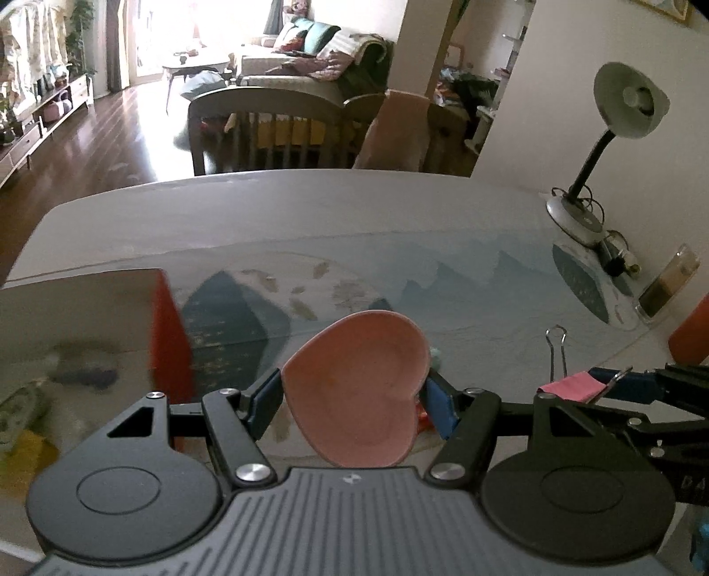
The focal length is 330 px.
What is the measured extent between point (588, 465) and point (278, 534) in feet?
0.21

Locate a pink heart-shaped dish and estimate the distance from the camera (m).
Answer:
(359,389), 0.151 m

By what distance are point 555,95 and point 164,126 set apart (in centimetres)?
280.4

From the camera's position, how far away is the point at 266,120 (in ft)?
5.27

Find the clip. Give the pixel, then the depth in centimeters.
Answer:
[571, 385], 16.1 centimeters

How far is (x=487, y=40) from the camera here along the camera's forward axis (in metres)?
3.25

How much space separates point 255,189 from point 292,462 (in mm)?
399

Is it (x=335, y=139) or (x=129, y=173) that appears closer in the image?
(x=335, y=139)

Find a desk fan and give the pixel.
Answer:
[629, 102]

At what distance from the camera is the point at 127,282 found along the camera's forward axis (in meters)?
0.22

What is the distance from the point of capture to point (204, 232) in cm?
40.5

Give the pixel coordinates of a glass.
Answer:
(670, 283)

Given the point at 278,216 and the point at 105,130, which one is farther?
the point at 105,130

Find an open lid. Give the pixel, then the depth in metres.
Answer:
(168,336), 0.220 metres

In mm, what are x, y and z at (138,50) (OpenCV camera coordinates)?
(-2807, -3235, 2735)

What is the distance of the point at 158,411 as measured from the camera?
8.2 cm

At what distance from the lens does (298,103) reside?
31.73 inches

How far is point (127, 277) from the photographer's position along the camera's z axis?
0.21 meters

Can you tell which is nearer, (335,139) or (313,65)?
(335,139)

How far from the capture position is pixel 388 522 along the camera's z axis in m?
0.05

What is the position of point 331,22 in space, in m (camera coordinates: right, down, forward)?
(-0.202, -2.730, 2.469)

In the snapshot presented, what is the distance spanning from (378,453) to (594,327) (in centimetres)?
48.4
